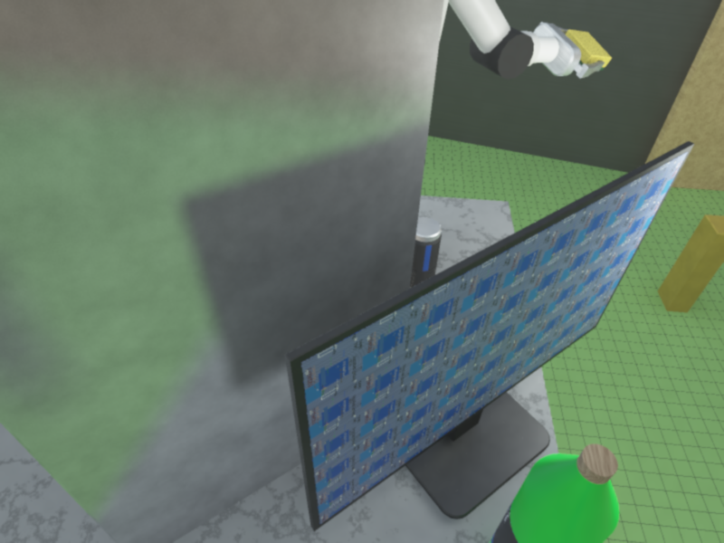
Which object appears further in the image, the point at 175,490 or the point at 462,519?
the point at 462,519

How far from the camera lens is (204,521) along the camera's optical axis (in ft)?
2.240

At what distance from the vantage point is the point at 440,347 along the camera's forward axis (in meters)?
0.505

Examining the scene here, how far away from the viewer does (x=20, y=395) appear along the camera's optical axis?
391 mm

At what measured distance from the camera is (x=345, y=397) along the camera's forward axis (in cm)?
44.4

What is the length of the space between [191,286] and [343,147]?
0.178 m

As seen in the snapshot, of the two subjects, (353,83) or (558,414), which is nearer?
(353,83)

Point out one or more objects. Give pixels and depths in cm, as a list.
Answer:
- bottle (564, 500): 45.8 cm
- monitor (464, 355): 55.7 cm
- jar (425, 250): 93.6 cm
- sponge (588, 48): 98.9 cm

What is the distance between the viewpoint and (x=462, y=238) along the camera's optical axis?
114.1 centimetres

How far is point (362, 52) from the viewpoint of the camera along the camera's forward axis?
38.4 cm

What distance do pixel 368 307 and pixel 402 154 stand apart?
0.665ft

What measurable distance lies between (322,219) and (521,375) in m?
0.441

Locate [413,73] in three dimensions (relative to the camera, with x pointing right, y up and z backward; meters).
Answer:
(0.044, 0.170, -0.425)

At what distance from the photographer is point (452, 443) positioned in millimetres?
765

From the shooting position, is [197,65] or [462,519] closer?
[197,65]

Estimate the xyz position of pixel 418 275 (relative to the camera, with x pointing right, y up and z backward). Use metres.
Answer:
(0.113, -0.008, -0.983)

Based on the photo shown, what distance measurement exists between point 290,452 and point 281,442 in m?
0.039

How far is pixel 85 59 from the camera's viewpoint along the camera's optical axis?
0.282m
